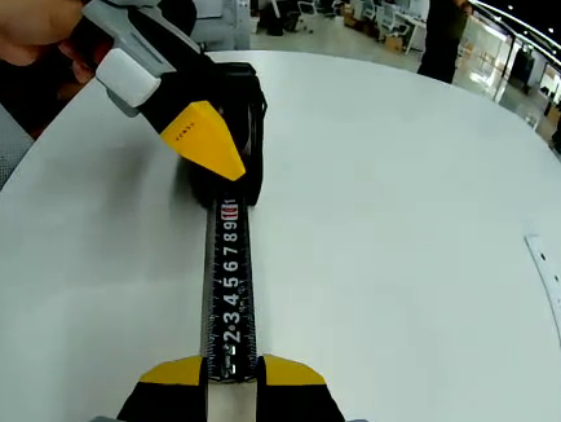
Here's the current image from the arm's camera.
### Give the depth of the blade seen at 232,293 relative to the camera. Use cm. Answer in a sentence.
The camera is separated from the blade seen at 232,293 by 12.4 centimeters.

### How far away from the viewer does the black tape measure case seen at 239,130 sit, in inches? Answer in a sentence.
In this image, the depth of the black tape measure case seen at 239,130 is roughly 7.0 inches.

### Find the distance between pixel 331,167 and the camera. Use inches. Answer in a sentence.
Relative to the camera, pixel 331,167 sits at a depth of 9.3 inches.

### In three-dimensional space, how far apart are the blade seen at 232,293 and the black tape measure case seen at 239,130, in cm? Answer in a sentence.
The 3D distance between the blade seen at 232,293 and the black tape measure case seen at 239,130 comes to 10.8 centimeters.

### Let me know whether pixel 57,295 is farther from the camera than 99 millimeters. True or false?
True

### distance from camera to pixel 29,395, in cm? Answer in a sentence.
In camera coordinates, pixel 29,395 has a depth of 8.0 centimeters.

